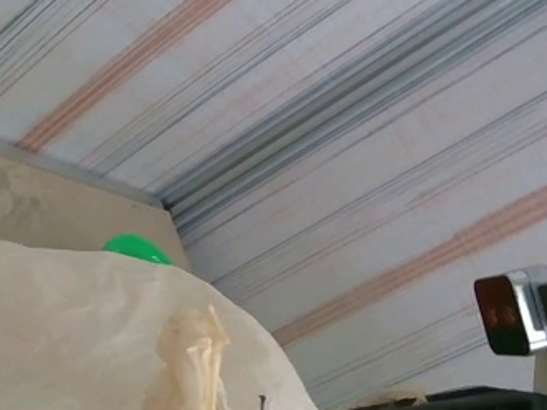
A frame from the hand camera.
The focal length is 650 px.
<question>Camera distance of pixel column 73, row 151?
A) 79 cm
B) 163 cm</question>
<answer>A)</answer>
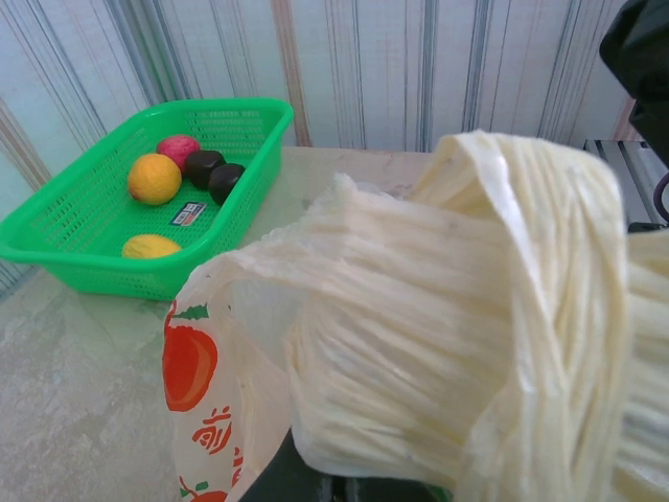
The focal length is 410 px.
<question>Camera distance of the plastic bag at column 418, row 345?
A) 7 cm
B) 11 cm</question>
<answer>A)</answer>
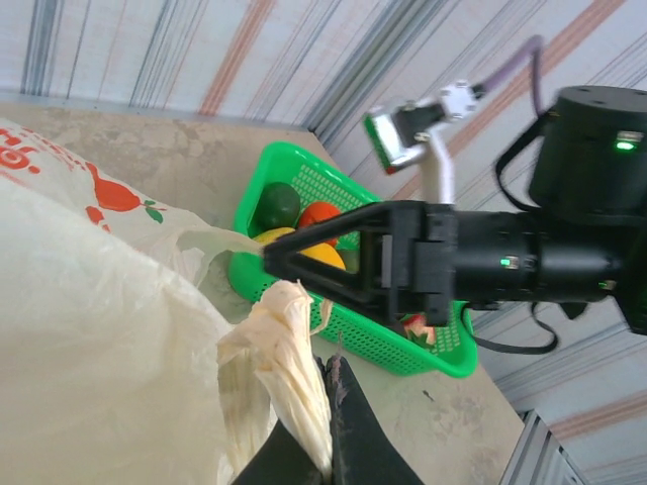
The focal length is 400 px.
<question>Camera distance of pixel column 644, row 301?
A) 21 cm
B) 13 cm</question>
<answer>A)</answer>
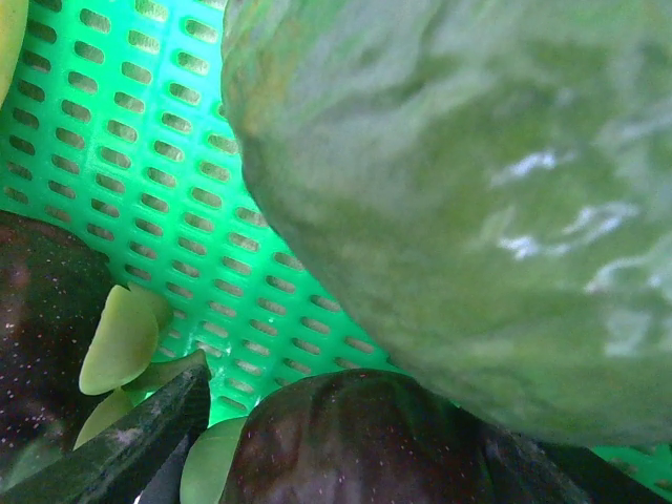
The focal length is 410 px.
<question>Camera distance of the dark purple fruit at column 357, row 442?
A) 4 cm
B) 7 cm
C) 3 cm
D) 2 cm</question>
<answer>B)</answer>
